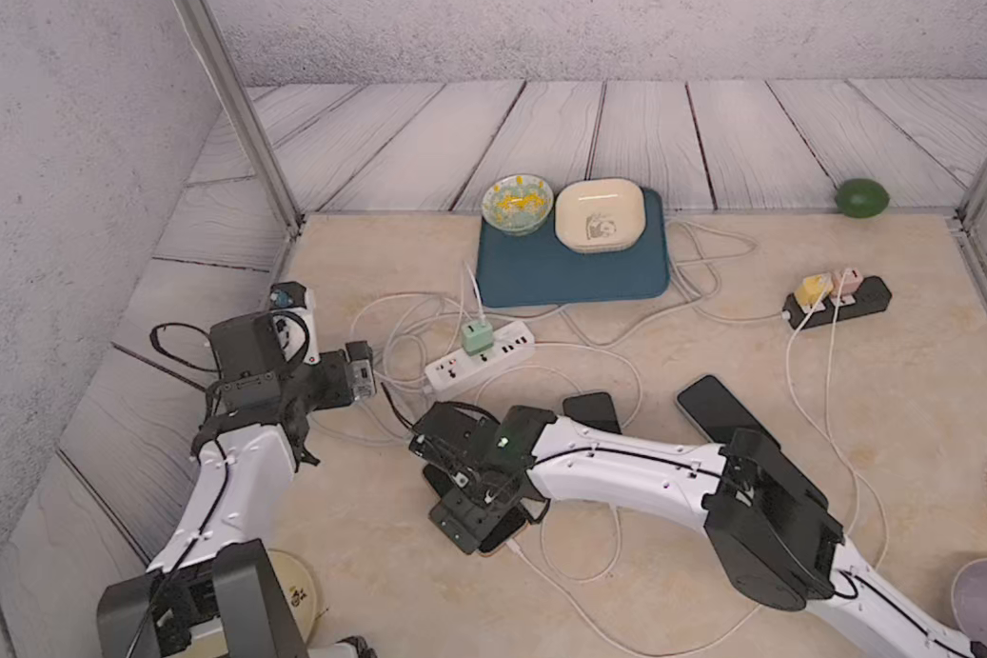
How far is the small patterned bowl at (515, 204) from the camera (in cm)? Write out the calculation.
True span: about 11.9 cm
Opposite edges: (479, 204), (551, 204)
Apparent span = 551 - 479 = 72 px
Focal length: about 720 px
Distance = focal length * true span / apparent span = 720 * 11.9 / 72 = 119.0 cm
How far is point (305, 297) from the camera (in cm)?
80.5
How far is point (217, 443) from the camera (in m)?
0.594
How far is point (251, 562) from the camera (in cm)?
43.4
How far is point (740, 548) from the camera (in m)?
0.532
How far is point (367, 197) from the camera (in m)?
1.247
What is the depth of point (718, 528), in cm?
53.6
